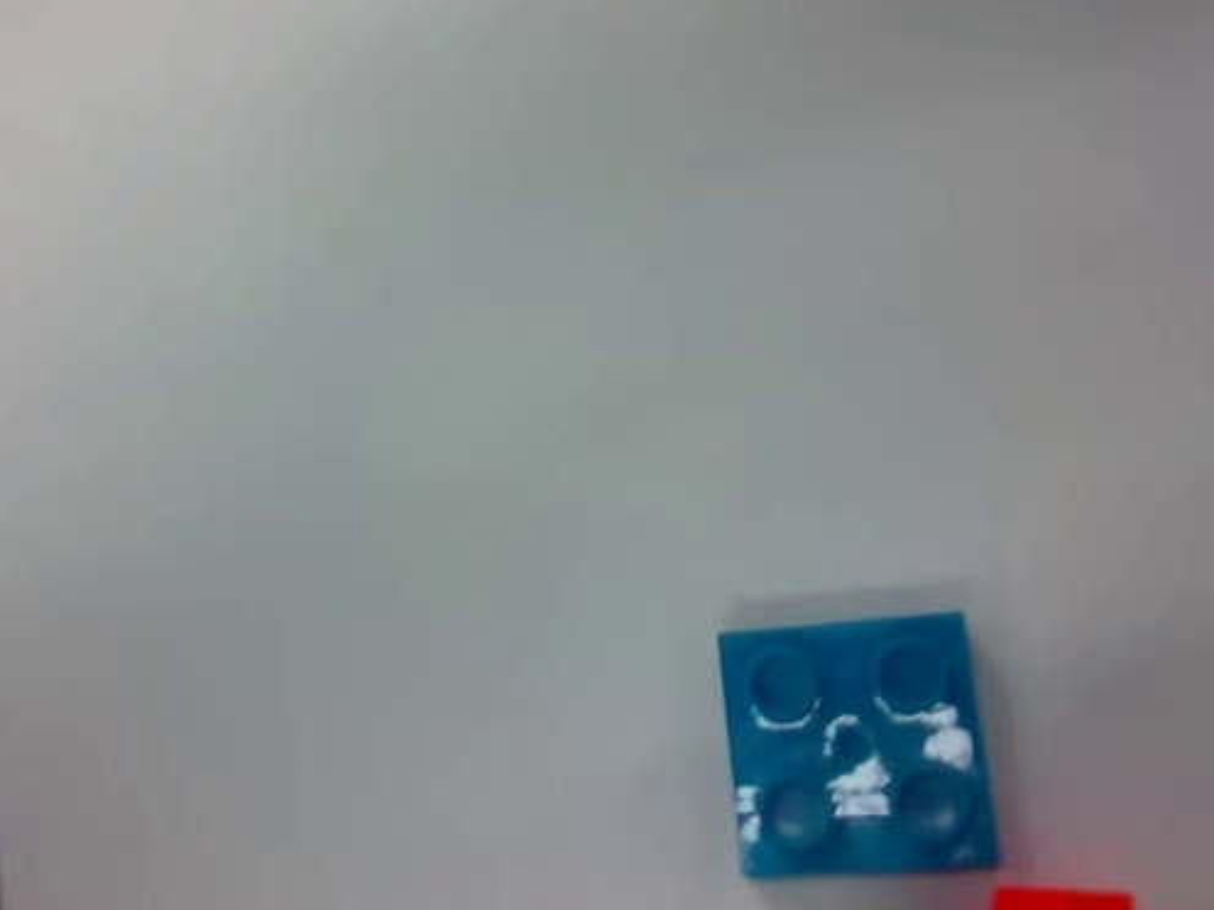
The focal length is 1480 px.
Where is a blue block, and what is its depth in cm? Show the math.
Pixel: (852, 717)
Opposite edges: (848, 622), (870, 873)
Size in the image = sqrt((870 - 848)^2 + (873 - 622)^2) = 252 px
Actual size: about 3.1 cm
Depth = focal length * actual size / size in the image = 1480 * 3.1 / 252 = 18.2 cm
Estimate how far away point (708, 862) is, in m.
0.196
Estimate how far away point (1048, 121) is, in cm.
20.8
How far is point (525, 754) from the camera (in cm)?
20.7
